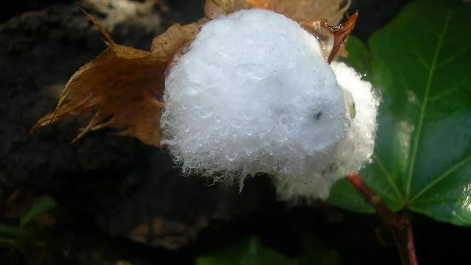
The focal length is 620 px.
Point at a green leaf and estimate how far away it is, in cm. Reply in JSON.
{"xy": [38, 209], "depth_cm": 21.8}
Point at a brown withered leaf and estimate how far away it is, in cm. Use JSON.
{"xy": [123, 86], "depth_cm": 16.3}
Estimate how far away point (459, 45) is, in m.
0.196
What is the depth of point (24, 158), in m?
0.203
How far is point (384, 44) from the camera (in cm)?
20.7
